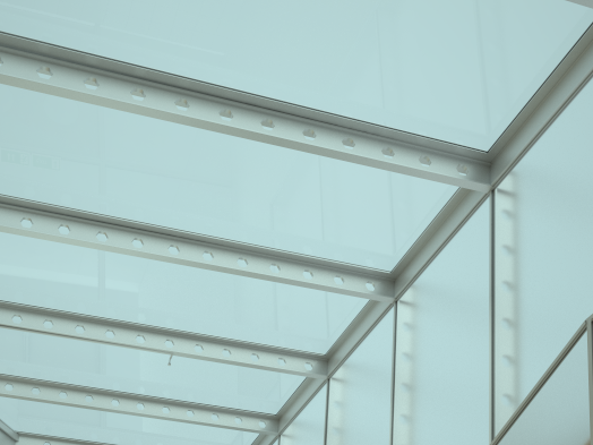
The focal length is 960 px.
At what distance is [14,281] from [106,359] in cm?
169

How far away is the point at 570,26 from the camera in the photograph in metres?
6.76

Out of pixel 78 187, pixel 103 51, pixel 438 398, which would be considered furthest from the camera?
pixel 78 187

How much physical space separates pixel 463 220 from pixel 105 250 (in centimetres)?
291

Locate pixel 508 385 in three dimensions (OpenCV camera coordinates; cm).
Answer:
(143, 104, 652)

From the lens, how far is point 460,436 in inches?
275

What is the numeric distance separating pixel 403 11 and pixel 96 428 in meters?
7.38

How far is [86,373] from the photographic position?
1086 centimetres

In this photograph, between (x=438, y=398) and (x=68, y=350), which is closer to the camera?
(x=438, y=398)

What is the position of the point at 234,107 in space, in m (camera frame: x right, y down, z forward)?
(-0.42, -0.73, 7.28)

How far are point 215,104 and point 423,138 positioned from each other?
152cm

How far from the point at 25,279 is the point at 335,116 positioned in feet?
11.5

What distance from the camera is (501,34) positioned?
22.3 ft

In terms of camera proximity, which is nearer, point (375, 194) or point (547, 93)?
point (547, 93)

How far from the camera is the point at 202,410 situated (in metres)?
11.6

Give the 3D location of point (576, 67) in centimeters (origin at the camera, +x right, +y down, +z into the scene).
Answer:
(180, -92, 695)

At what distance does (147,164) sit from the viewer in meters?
7.86

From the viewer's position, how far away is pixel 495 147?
7673mm

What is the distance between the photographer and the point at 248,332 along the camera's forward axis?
10027 mm

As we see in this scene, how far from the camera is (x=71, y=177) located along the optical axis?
7.99 meters

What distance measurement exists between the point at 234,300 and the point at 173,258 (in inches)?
46.8

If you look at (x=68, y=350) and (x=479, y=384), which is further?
(x=68, y=350)

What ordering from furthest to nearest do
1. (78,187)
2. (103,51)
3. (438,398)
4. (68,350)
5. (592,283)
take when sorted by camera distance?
(68,350)
(78,187)
(438,398)
(103,51)
(592,283)
